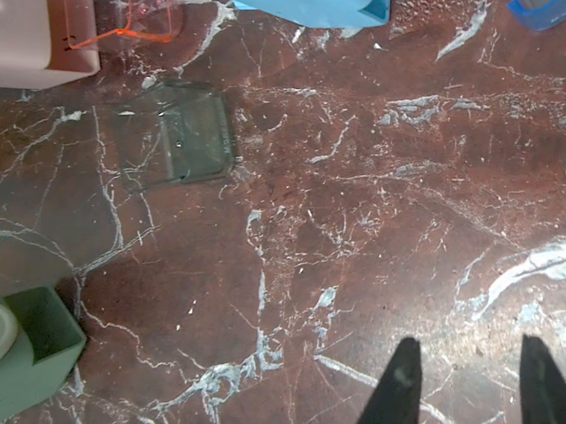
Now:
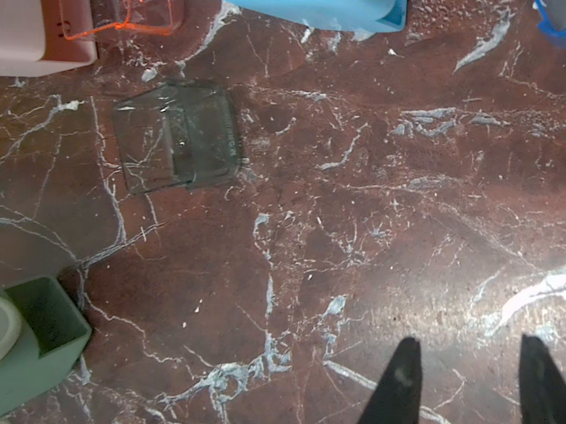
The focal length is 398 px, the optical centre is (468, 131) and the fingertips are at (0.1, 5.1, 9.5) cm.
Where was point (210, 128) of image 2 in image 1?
[205, 129]
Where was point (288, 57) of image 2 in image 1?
[280, 57]
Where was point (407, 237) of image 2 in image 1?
[394, 224]
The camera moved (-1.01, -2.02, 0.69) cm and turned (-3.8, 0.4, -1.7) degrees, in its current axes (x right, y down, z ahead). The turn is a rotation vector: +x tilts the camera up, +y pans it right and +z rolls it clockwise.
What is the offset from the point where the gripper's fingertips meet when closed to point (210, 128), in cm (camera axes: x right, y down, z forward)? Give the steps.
Same point in image 1: (205, 129)
Lens distortion: small
Without the rotation = (205, 129) rotated by (3.8, -0.4, 1.7) degrees = (201, 95)
Disparity in y = 95 − 128 = -33 px
Pixels from centre = 95 − 131 = -36 px
Depth = (focal length × move down − pixels from centre × move ahead) ÷ disparity = (398 × (-2.02) − (-36) × 0.69) ÷ (-33) = (-803.96 − (-24.84)) ÷ (-33) = -779.12 ÷ (-33) = 23.6 cm
Right of the camera = (x − centre x) × depth ÷ focal length = (210 − 468) × 23.6 ÷ 398 = -15.3 cm
Down from the camera = (y − centre y) × depth ÷ focal length = (128 − 131) × 23.6 ÷ 398 = -0.2 cm
From the fingertips = (right, down, depth) − fingertips = (-15.3, -0.2, 23.6) − (0.1, 5.1, 9.5) = (-15.4, -5.3, 14.1) cm
Would closing now pinch that exact spot? no
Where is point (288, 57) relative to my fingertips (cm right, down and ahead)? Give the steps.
Same point in image 1: (280, 57)
Lens distortion: small
Without the rotation = (280, 57) rotated by (3.8, -0.4, 1.7) degrees = (276, 23)
Disparity in y = 23 − 57 = -34 px
Pixels from centre = 23 − 131 = -108 px
Depth = (focal length × move down − pixels from centre × move ahead) ÷ disparity = (398 × (-2.02) − (-108) × 0.69) ÷ (-34) = (-803.96 − (-74.52)) ÷ (-34) = -729.44 ÷ (-34) = 21.5 cm
Right of the camera ≈ -9.7 cm
Down from the camera ≈ -3.7 cm
From the fingertips = (right, down, depth) − fingertips = (-9.7, -3.7, 21.5) − (0.1, 5.1, 9.5) = (-9.8, -8.8, 12.0) cm
Would closing now pinch that exact spot? no
